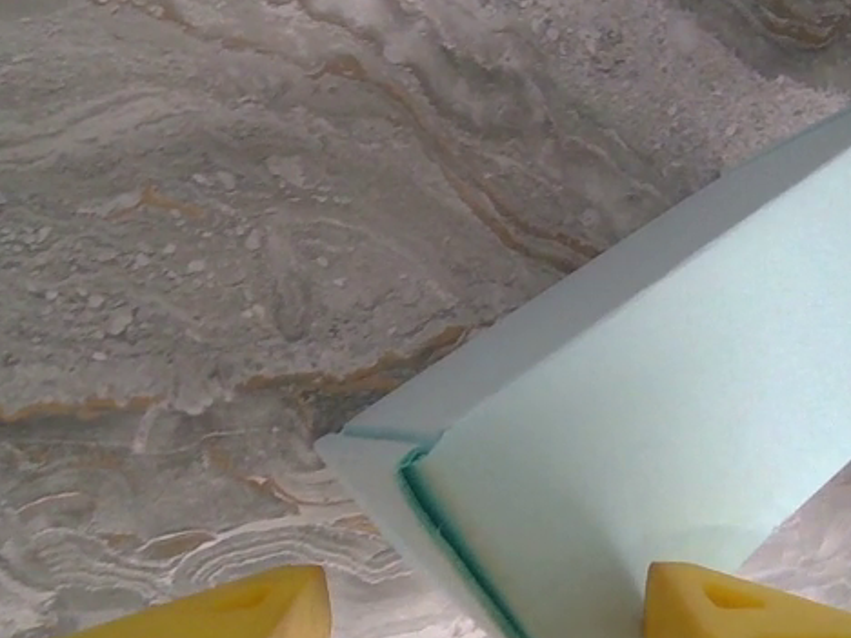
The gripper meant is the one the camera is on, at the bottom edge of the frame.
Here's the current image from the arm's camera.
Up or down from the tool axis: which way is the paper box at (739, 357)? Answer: Go up.
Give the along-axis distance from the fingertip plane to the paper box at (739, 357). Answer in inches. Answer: The paper box at (739, 357): 1.2 inches.
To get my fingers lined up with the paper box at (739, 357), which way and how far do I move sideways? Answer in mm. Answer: Approximately 39 millimeters to the right.
